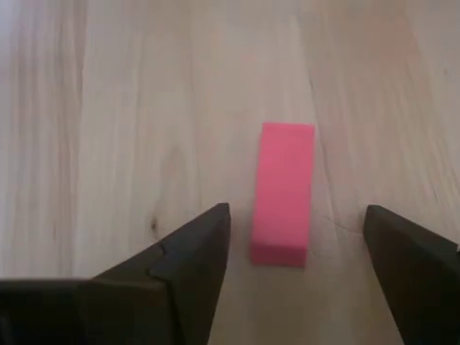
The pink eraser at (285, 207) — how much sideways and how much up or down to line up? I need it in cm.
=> Left by 0.6 centimeters, then up by 1.0 centimeters.
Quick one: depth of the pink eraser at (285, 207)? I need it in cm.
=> 10.0 centimeters.
